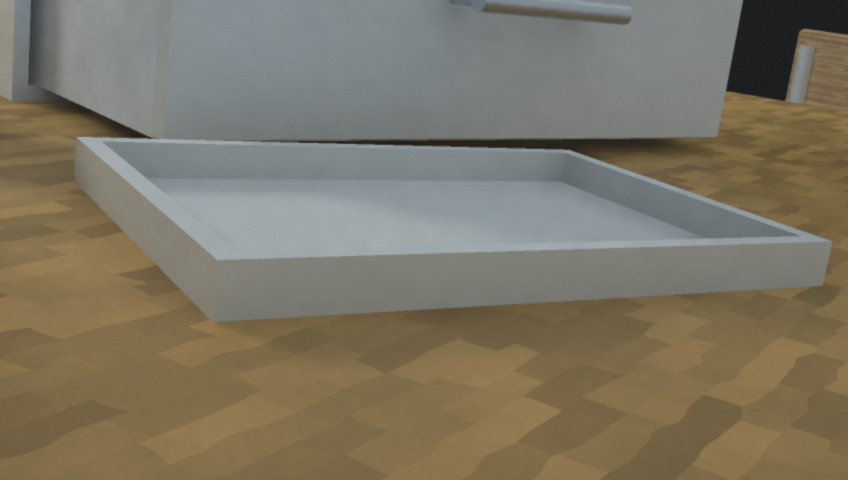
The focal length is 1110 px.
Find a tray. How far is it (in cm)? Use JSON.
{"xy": [423, 213], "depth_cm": 43.5}
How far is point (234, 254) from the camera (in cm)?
29.7
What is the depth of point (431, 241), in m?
0.394
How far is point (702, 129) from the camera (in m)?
0.708
